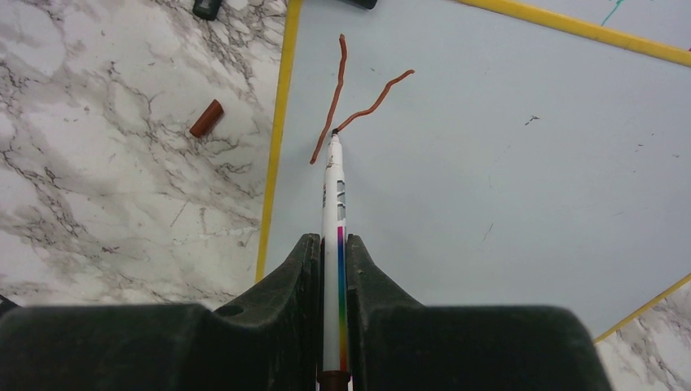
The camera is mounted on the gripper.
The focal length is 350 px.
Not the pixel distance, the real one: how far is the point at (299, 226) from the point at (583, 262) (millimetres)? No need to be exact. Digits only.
222

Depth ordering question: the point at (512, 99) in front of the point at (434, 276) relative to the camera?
yes

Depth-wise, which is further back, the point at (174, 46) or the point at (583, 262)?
point at (174, 46)

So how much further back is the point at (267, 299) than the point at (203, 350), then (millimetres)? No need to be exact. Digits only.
45

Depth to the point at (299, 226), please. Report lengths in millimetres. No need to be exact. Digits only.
246

